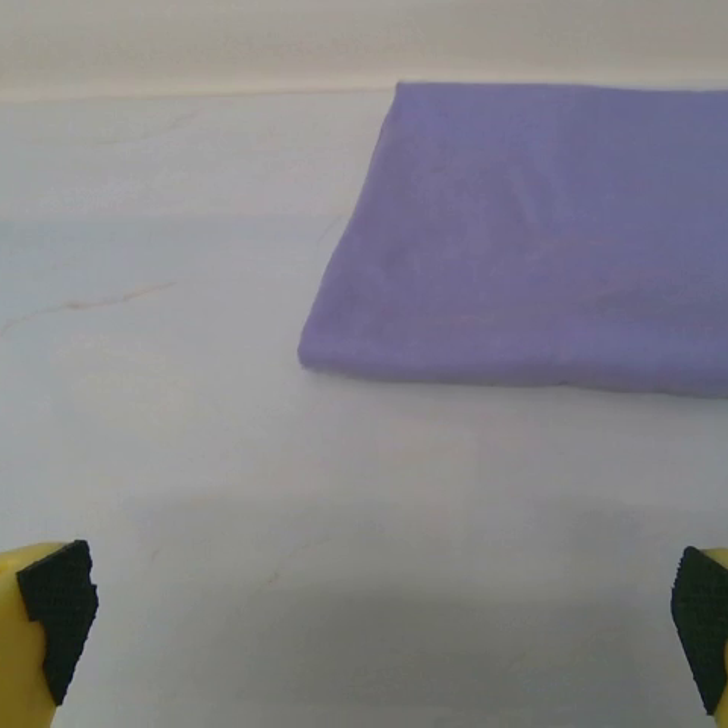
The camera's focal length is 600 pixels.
How far above or below the gripper's pointing line is the purple tee @ (x=605, y=244) in the wrist camera image?
=> 0.4 centimetres up in the tool frame.
left shift needed to align gripper with the purple tee @ (x=605, y=244)?
=> no
How far should the end effector advance along its axis to be level with the purple tee @ (x=605, y=244)?
=> 17.9 centimetres in the pointing direction.
